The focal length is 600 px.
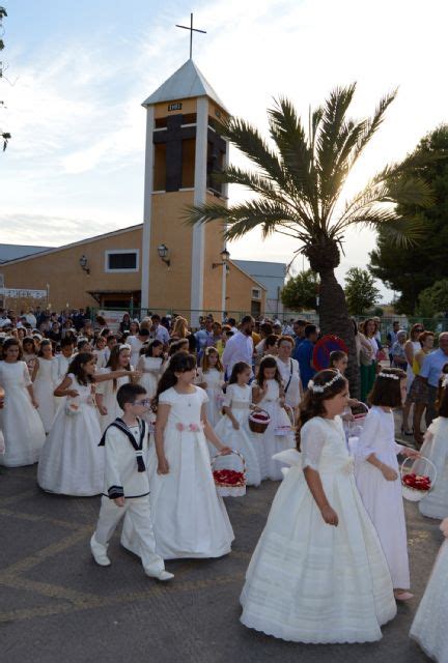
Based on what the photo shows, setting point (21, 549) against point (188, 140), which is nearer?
point (21, 549)

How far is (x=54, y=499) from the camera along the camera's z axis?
269 inches

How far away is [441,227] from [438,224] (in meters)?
0.38

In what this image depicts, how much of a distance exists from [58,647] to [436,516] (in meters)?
4.45

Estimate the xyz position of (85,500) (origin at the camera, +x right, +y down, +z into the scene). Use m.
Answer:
(-1.58, 1.94, 6.85)

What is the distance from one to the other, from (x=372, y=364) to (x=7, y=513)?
7.71 metres

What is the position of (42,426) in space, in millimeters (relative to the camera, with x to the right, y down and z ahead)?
(-2674, 1394, 8797)

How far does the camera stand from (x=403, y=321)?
84.6 feet

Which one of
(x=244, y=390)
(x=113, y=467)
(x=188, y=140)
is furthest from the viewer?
(x=188, y=140)

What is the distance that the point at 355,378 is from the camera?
11430 millimetres

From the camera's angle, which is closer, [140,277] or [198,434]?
[198,434]

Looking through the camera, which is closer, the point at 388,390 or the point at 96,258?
the point at 388,390

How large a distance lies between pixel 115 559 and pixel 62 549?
1.74ft

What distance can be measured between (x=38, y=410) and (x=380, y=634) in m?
7.80

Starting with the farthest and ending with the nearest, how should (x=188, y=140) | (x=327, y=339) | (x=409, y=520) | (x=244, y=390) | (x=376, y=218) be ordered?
(x=188, y=140)
(x=376, y=218)
(x=327, y=339)
(x=244, y=390)
(x=409, y=520)

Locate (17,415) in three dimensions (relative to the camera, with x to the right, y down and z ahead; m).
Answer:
(-2.91, 1.19, 8.42)

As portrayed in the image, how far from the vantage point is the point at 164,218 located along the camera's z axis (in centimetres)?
2747

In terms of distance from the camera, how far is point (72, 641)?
12.7ft

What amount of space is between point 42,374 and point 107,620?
22.0 feet

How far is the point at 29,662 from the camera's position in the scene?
3.60 m

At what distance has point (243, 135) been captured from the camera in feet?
41.6

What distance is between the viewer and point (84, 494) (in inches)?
275

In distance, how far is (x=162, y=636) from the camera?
156 inches
